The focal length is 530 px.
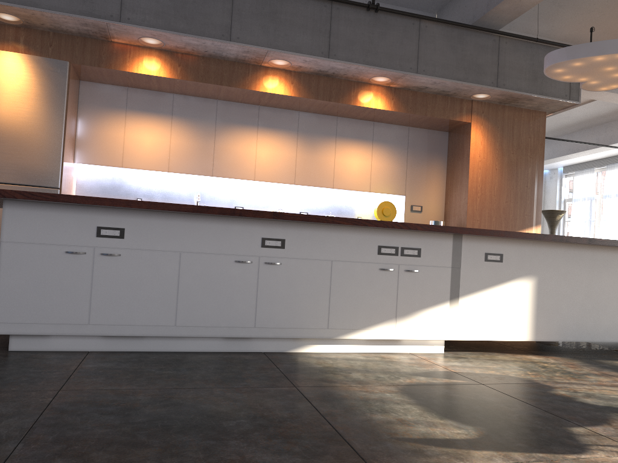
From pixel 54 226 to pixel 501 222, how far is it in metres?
5.08

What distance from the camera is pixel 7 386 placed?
2438mm

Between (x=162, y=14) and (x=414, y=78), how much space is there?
2.68m

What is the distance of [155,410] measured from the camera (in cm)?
221

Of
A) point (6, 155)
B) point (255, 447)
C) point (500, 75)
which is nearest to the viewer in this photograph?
point (255, 447)

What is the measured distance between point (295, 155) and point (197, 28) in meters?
1.87

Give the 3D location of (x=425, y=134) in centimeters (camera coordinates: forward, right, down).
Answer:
(695, 122, -142)

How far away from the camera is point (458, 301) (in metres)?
4.08

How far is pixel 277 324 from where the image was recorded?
3.66 meters

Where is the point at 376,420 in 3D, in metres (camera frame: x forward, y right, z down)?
(2.25, 0.19, 0.75)

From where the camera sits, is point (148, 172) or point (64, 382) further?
point (148, 172)

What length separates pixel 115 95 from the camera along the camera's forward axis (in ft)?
19.2

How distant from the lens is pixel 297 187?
6.69m

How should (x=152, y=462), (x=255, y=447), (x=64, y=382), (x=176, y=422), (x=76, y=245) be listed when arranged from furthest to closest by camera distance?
(x=76, y=245)
(x=64, y=382)
(x=176, y=422)
(x=255, y=447)
(x=152, y=462)

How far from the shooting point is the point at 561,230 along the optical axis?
16.9 m

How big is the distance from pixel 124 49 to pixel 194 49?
0.70m

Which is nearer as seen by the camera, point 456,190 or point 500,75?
point 500,75

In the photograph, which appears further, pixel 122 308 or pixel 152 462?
pixel 122 308

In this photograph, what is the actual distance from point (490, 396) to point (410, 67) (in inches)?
158

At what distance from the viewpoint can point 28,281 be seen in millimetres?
3218

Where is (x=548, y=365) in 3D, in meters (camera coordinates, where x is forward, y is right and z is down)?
(3.83, 1.56, 0.88)

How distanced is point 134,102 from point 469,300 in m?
4.22

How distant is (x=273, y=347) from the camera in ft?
12.2
